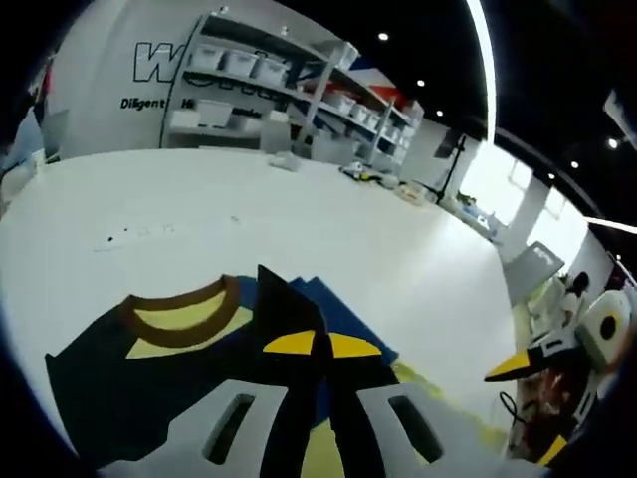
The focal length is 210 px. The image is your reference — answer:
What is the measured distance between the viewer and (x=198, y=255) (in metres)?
0.248

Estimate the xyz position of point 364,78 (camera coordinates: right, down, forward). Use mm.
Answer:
(798, -3045, 3119)

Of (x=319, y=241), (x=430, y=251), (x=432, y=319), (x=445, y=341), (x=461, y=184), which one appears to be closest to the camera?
(x=445, y=341)

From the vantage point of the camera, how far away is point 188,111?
1295mm

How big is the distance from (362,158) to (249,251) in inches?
138.65

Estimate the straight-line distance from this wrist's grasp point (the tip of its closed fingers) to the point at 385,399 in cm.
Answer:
7.7

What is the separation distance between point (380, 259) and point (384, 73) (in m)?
4.655

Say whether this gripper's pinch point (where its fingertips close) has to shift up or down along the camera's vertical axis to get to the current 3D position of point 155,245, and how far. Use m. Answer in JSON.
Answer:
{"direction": "up", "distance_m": 0.041}

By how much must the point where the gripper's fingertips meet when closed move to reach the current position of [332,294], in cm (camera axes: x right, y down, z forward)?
(1.5, 1.9, 13.2)

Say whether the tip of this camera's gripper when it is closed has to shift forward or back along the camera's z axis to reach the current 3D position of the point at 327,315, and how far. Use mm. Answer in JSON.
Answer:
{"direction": "forward", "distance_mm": 107}

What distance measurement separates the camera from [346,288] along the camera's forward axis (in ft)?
0.992

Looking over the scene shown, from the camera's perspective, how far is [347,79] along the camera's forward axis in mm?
2234

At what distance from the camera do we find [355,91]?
8.979ft

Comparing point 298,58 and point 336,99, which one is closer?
point 298,58

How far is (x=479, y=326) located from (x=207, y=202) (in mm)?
604

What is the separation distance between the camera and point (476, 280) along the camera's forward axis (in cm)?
51.2

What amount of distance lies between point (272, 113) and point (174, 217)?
81.81 inches

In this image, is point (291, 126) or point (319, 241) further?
point (291, 126)

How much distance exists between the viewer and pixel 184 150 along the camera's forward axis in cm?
63.0

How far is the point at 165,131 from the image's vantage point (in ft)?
4.150

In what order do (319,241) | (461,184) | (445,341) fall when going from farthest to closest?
(461,184) → (319,241) → (445,341)

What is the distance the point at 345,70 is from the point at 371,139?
1.852 metres

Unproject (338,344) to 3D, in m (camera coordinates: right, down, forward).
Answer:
(0.008, 0.051, 0.094)

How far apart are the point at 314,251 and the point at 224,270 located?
158 millimetres

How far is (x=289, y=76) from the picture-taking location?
2183mm

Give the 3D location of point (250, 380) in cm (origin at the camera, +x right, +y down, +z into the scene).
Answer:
(-2.6, 5.1, 6.0)

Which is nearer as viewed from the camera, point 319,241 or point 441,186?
point 319,241
